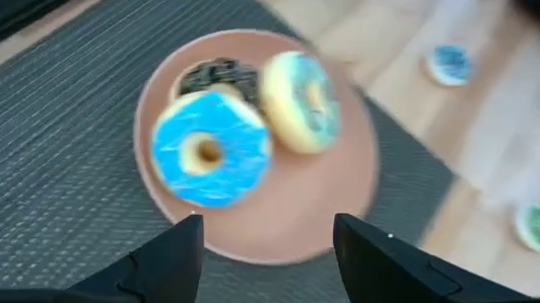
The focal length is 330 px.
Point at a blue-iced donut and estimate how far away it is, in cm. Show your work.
Location: (211, 141)
Opposite edges: (154, 131), (267, 168)
Apparent size = √((267 − 154)² + (168 − 131)²) = 119 px
Physical size ≈ 7.7 cm
Depth = focal length × physical size / apparent size = 330 × 7.7 / 119 = 21.4 cm
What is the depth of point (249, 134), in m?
0.21
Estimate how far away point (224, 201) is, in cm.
22.4
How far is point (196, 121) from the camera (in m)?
0.21
